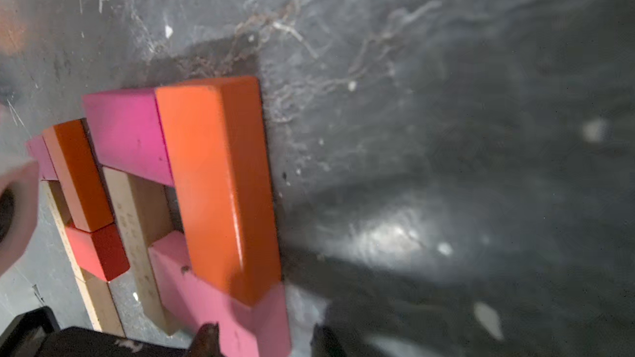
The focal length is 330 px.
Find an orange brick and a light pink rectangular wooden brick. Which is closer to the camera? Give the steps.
Orange brick: pixel (66, 138), depth ~ 18.4 cm
Light pink rectangular wooden brick: pixel (254, 328), depth ~ 9.8 cm
Comparison: 9.8 < 18.4
Closer: light pink rectangular wooden brick
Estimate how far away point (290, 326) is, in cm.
11.1
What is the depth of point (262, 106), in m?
0.092
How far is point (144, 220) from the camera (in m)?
0.136
